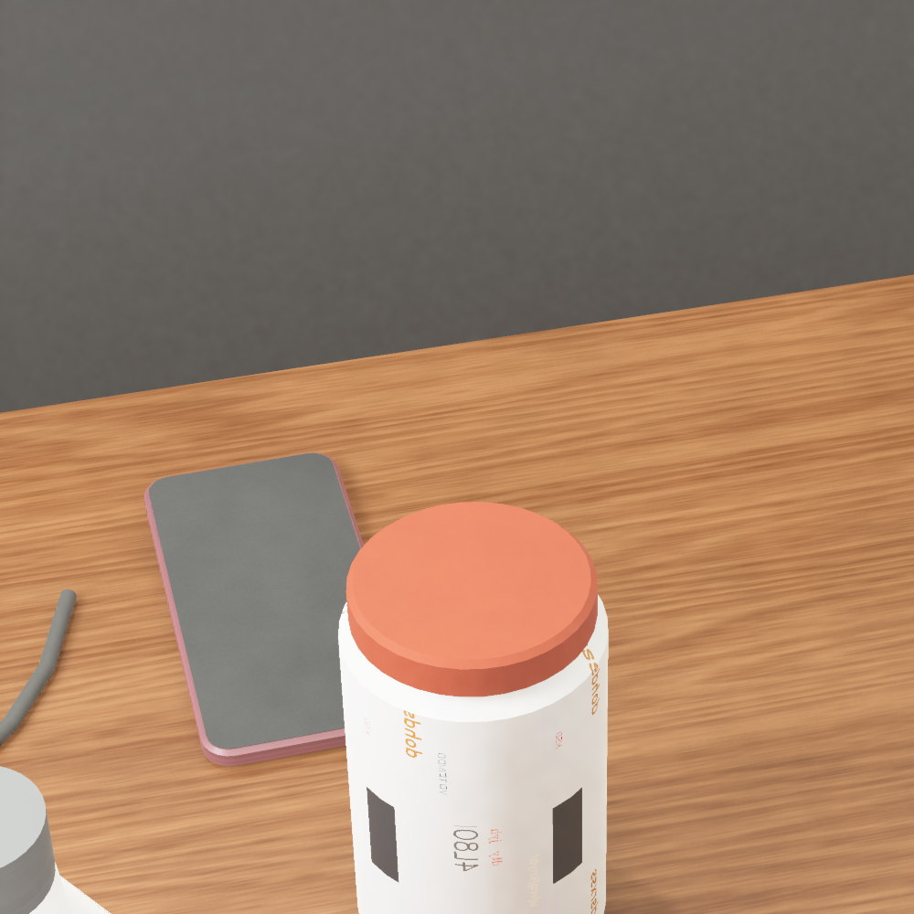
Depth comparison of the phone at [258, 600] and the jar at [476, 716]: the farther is the phone.
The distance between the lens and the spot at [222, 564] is 1058 mm.
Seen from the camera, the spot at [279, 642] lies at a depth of 1023 mm.
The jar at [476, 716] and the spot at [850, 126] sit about 694 mm from each other.
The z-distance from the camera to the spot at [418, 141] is 1388 mm.
